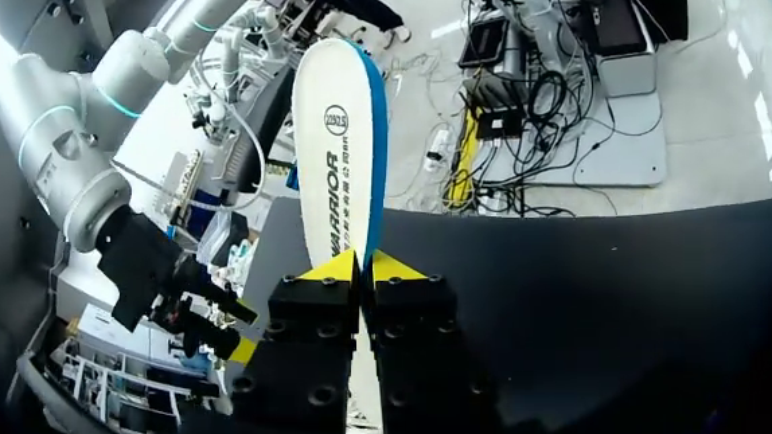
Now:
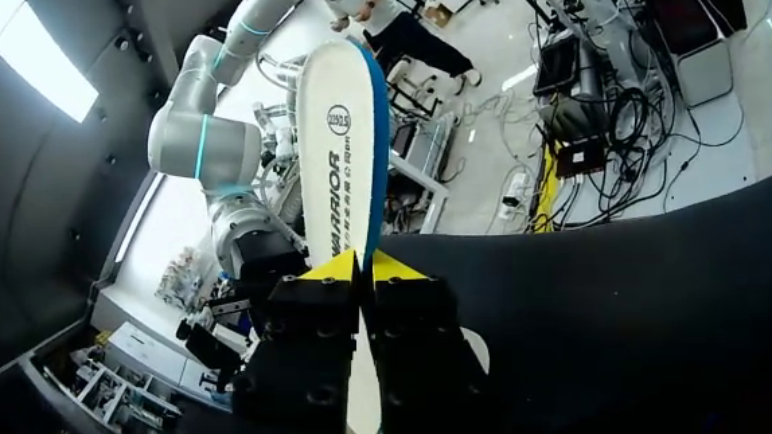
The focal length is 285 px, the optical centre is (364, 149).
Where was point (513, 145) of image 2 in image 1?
[437, 103]
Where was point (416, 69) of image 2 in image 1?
[346, 20]
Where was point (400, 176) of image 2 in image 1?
hidden
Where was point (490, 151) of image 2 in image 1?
[415, 106]
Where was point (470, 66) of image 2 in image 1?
[400, 23]
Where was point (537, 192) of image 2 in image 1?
[458, 150]
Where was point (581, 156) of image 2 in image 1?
[500, 123]
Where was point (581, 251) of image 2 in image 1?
[469, 230]
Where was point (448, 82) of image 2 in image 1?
[377, 35]
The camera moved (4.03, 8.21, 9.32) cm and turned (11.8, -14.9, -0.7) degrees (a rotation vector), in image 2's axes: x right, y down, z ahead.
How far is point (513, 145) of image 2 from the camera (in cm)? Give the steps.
Same point in image 1: (437, 103)
Lens distortion: too large to triangulate
Depth ≈ 137.4 cm
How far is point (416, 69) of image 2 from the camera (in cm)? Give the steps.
Same point in image 1: (346, 20)
Lens distortion: too large to triangulate
Depth ≈ 358.2 cm
